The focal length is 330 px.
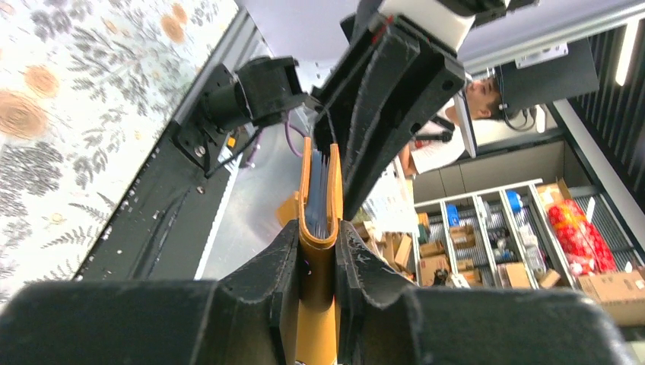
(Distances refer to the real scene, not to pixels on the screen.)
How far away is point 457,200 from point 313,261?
4.544m

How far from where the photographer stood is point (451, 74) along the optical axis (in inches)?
7.79

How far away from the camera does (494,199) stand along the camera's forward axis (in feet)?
13.793

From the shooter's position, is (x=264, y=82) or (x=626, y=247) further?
(x=626, y=247)

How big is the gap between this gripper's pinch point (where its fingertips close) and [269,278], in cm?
7.1

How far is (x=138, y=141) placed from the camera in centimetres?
37.4

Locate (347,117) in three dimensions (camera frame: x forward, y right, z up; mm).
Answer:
(240, 17, 50)

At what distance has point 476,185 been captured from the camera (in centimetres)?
450.6

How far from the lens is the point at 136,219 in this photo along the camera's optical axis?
34.9 centimetres

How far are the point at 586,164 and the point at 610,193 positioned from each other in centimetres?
47.4

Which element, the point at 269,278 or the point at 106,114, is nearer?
the point at 269,278

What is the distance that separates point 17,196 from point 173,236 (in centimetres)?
15.1

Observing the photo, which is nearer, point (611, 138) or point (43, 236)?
point (43, 236)

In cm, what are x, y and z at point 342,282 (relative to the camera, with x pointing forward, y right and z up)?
(8.3, 0.5, -2.5)

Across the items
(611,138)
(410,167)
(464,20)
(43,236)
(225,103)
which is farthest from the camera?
(611,138)

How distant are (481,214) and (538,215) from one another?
600mm

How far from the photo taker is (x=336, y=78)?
24.1 cm

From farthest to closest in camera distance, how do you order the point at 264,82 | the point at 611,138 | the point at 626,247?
the point at 611,138, the point at 626,247, the point at 264,82

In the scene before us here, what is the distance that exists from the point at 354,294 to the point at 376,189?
2.255ft

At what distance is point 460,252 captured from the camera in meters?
3.957

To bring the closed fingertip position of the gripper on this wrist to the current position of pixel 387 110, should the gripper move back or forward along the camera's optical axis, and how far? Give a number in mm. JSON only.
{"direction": "forward", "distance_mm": 72}

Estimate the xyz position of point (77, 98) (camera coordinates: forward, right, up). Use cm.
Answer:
(32.0, -24.4, 8.7)

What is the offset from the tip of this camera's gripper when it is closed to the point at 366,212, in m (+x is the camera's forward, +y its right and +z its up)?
(0.704, 0.112, -0.050)

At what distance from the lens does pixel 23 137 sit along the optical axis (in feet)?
0.893

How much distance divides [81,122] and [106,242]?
0.397ft

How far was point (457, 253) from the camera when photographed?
13.007 feet

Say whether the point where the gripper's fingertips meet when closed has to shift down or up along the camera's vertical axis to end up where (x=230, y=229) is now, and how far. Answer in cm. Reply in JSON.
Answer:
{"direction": "down", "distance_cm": 4.5}
